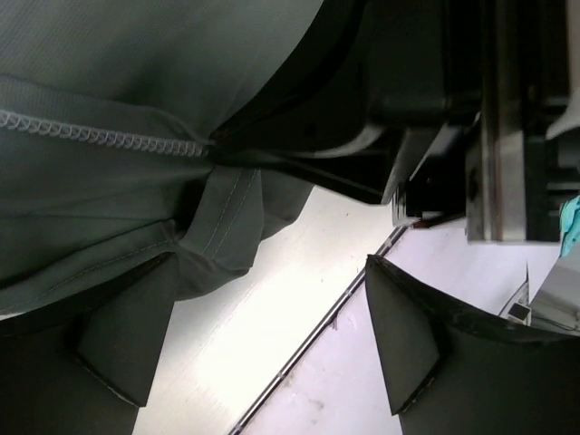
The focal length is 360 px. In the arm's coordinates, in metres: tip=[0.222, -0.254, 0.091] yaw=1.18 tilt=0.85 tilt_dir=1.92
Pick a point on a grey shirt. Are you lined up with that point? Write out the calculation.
Grey shirt: at (222, 227)
Going straight down, the gripper lands at: (223, 234)
Gap right in the picture: about 0.000 m
Gap up in the picture: about 0.003 m
Picture right, in the arm's axes = (cos(yaw), sin(yaw)) = (cos(1.18), sin(1.18)) = (0.381, 0.925)
Picture up, in the arm's axes = (-sin(yaw), cos(yaw)) = (-0.925, 0.381)
Move = gap right * picture right + gap up * picture up = 0.000 * (0.381, 0.925) + 0.003 * (-0.925, 0.381) = (-0.003, 0.001) m
Goal = tip + move = (0.222, -0.254) + (-0.003, 0.001) = (0.219, -0.253) m
Length of the move = sqrt((-0.003)^2 + 0.001^2) = 0.003 m
Lined up (within 0.02 m)? 0.003 < 0.02, so yes
